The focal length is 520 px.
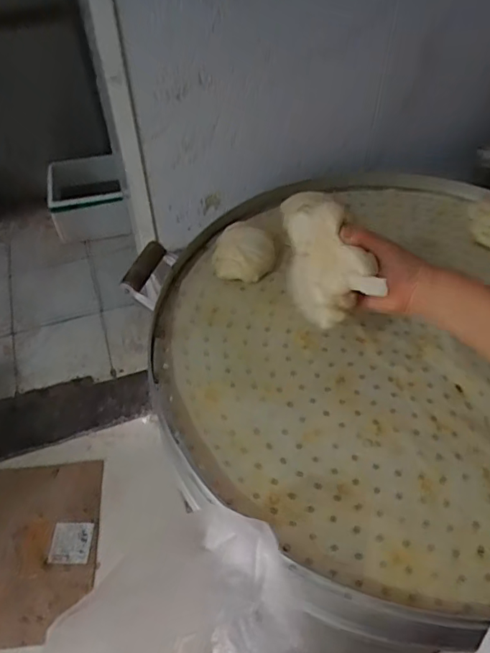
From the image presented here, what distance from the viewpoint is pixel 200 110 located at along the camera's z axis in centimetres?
78.4

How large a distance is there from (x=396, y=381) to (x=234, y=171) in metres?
0.66

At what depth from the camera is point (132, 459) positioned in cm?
144.2

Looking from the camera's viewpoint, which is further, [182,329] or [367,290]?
[182,329]

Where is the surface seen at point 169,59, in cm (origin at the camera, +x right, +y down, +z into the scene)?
(-10.7, -38.2, 73.4)

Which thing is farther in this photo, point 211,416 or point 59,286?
point 59,286

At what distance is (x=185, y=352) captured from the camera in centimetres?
70.4

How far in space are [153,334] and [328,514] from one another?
33.2 cm

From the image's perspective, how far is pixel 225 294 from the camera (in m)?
0.76

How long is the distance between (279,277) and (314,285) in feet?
0.61

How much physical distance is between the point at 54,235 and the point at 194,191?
1.31 m

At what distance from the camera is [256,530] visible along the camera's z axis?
0.44m

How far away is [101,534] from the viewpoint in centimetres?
131.9

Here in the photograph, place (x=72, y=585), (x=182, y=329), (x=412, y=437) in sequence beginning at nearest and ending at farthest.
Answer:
1. (x=412, y=437)
2. (x=182, y=329)
3. (x=72, y=585)

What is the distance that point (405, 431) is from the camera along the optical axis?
2.008 feet

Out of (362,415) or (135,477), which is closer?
(362,415)

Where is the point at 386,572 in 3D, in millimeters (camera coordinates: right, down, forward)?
(141, 246, 513)

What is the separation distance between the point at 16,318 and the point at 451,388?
1606 mm

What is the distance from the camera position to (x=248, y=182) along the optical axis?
1.17 meters

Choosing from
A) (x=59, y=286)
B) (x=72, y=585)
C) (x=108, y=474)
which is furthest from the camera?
(x=59, y=286)

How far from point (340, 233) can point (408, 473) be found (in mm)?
281

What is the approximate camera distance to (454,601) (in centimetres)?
48.6

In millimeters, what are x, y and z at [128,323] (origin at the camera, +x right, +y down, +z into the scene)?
(-390, -11, 1722)
